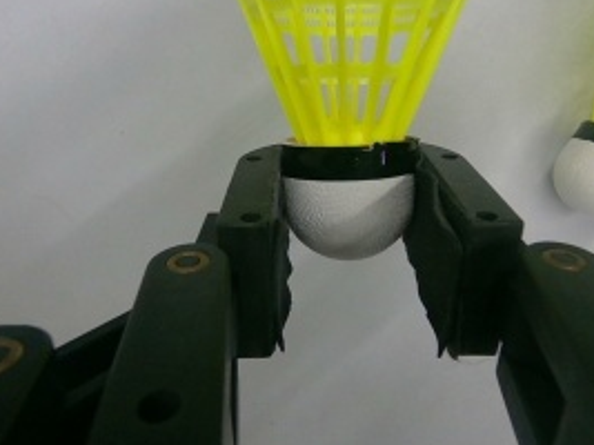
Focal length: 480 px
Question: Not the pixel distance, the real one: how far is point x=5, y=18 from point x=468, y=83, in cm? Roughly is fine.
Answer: In the real scene, point x=5, y=18 and point x=468, y=83 are separated by 16 centimetres, point to point.

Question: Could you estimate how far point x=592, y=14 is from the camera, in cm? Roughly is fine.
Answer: The camera is separated from point x=592, y=14 by 16 centimetres.

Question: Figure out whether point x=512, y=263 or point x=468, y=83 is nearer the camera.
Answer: In this photo, of point x=468, y=83 and point x=512, y=263, the one closer to the camera is point x=512, y=263.

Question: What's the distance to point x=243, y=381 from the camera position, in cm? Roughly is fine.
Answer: The estimated depth of point x=243, y=381 from the camera is 16 centimetres.

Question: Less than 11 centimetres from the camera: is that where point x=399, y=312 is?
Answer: No

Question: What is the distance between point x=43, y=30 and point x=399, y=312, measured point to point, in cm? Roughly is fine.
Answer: From point x=43, y=30 to point x=399, y=312 it is 15 centimetres.

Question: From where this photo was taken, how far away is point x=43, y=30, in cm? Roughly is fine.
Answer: The depth of point x=43, y=30 is 16 centimetres.

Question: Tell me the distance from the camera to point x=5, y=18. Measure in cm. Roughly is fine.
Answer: The distance from the camera to point x=5, y=18 comes out to 16 centimetres.

